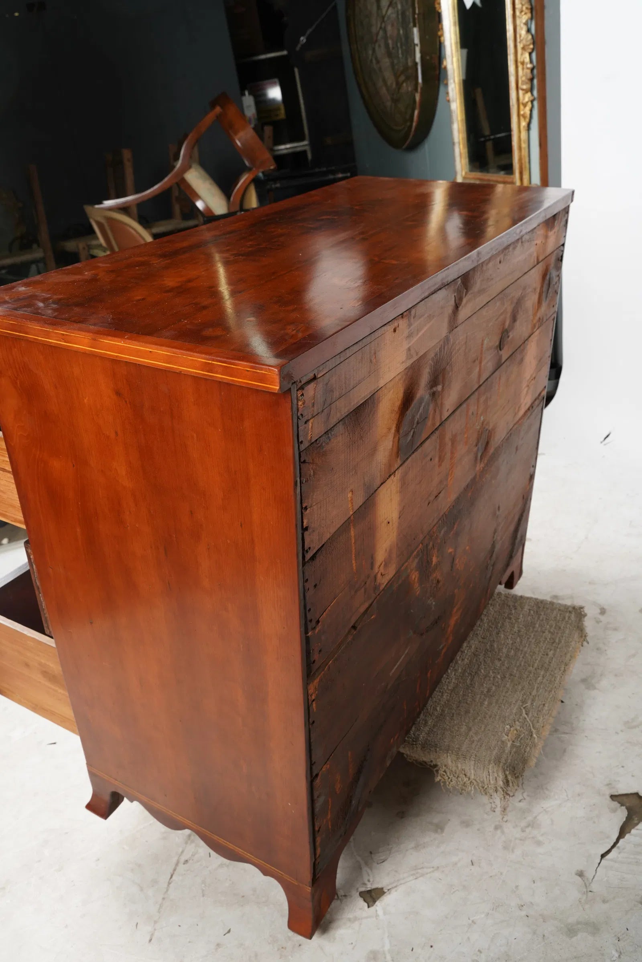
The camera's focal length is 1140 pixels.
How far is the burlap mat at <500, 695> from me, looking through this camera? (in m)
2.47 m

What's the camera's distance to pixel <161, 654>? (in m)
1.95 m

I want the one farther from the camera, pixel <178, 768> or pixel <636, 45>.
pixel <636, 45>

Depth of pixel <132, 585> from the viewer? (in m)
1.92 m

